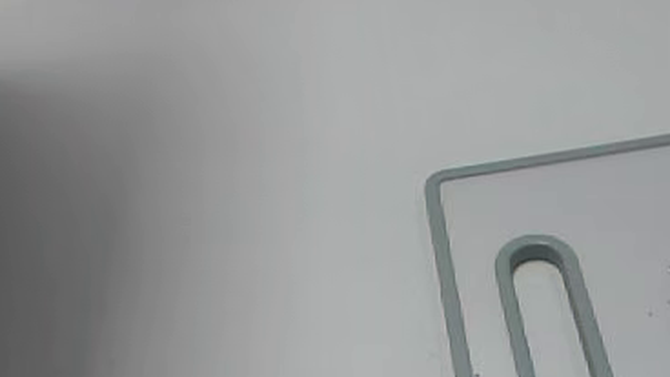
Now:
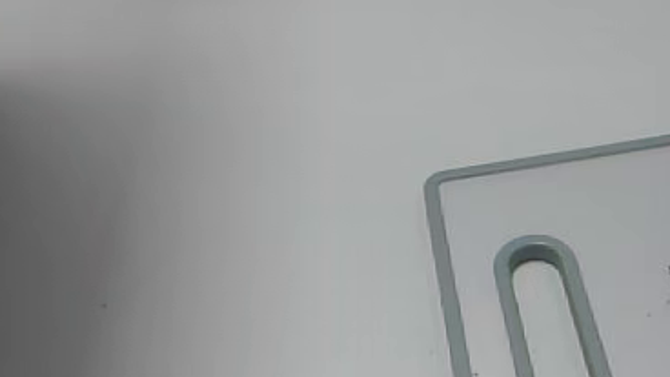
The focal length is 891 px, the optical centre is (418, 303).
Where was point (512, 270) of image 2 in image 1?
[513, 270]
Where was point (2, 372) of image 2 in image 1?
[2, 371]
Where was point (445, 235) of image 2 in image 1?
[445, 235]
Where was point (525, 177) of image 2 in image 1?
[526, 176]
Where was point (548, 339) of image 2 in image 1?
[549, 339]
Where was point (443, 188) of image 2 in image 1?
[443, 187]
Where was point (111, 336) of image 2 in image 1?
[111, 335]
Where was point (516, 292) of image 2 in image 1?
[517, 292]
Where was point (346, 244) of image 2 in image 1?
[347, 244]
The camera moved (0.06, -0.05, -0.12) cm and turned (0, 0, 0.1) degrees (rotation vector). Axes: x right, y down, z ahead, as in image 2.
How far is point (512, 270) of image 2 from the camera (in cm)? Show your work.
In image 1: (513, 270)
Lens distortion: small
Without the rotation = (513, 270) rotated by (0, 0, -0.1) degrees = (513, 270)
Disparity in x = 513 - 512 = 1 px, too small to triangulate
Depth ~ 43.8 cm
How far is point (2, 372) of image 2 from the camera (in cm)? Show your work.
In image 1: (2, 371)
Lens distortion: small
Without the rotation = (2, 371) rotated by (0, 0, -0.1) degrees = (2, 372)
Disparity in x = 2 - 2 = 0 px, too small to triangulate
Depth ~ 42.5 cm
